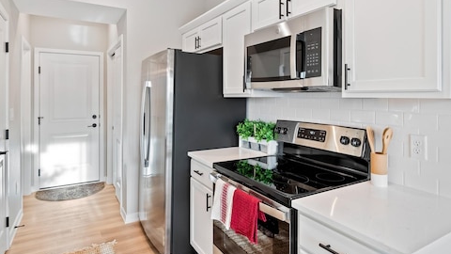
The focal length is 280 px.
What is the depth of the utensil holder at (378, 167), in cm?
154.6
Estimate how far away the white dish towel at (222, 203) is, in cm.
183.9
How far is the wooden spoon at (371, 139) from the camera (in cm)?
164.3
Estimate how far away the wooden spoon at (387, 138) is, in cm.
155.4
